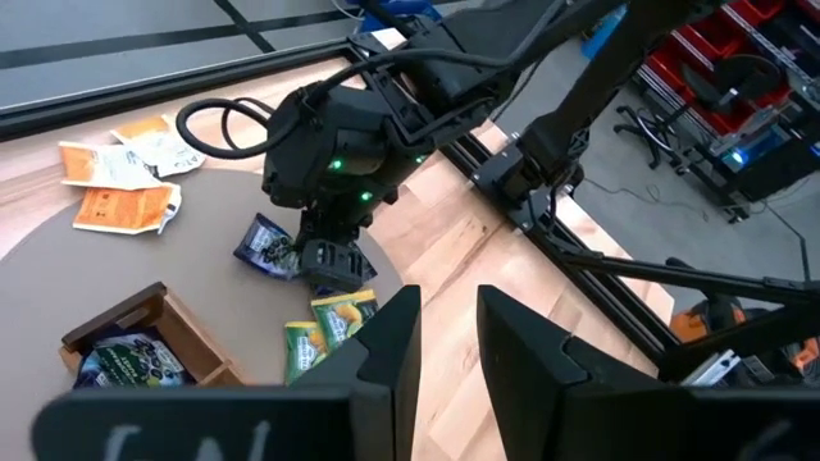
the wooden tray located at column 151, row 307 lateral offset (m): left: 0.213
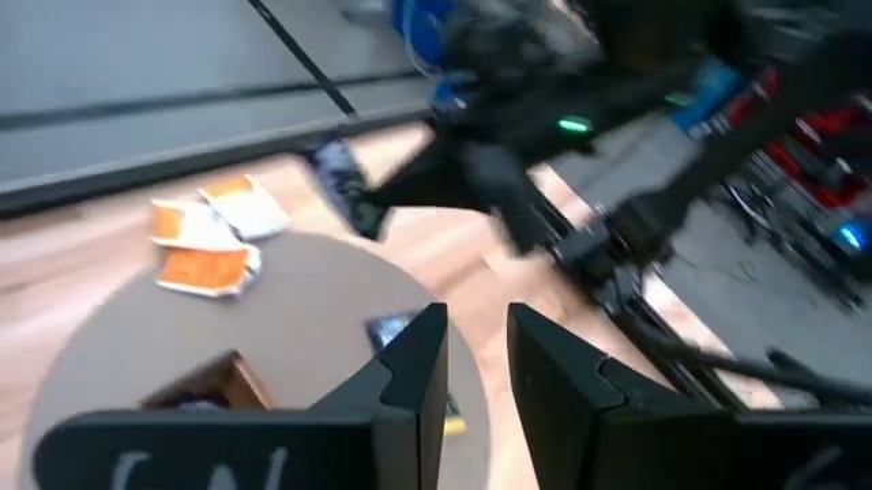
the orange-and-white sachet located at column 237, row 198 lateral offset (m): left: 0.234
